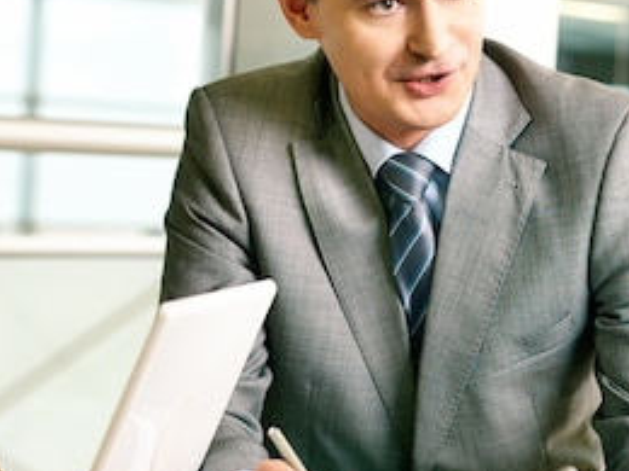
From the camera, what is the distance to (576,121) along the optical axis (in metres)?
2.23

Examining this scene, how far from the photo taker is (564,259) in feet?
7.04

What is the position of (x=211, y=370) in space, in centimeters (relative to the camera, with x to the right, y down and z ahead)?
(-9, 12, 160)

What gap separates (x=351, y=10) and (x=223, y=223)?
31 centimetres

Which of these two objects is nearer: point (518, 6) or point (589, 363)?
point (589, 363)

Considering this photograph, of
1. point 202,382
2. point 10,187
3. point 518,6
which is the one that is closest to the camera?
point 202,382

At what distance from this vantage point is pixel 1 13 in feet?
24.8

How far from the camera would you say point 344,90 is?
89.8 inches

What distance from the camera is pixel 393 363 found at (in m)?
2.16

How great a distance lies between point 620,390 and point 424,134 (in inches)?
16.9

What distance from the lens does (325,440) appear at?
2170mm

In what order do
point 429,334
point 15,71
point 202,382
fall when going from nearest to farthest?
point 202,382 → point 429,334 → point 15,71

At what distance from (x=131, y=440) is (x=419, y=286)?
0.78 m

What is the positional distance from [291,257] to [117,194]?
12.3ft

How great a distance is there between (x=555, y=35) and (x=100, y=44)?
12.0ft

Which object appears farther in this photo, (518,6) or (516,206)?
(518,6)

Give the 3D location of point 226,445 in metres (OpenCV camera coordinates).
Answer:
(-0.10, 0.23, 1.93)

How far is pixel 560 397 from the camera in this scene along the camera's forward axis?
7.11 ft

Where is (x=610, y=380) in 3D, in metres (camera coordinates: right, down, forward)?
(0.35, 0.17, 2.07)

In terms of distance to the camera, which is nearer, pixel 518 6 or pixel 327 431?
pixel 327 431

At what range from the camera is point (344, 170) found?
2.24m

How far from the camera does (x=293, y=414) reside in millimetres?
2176

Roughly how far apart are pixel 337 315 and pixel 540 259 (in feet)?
0.85
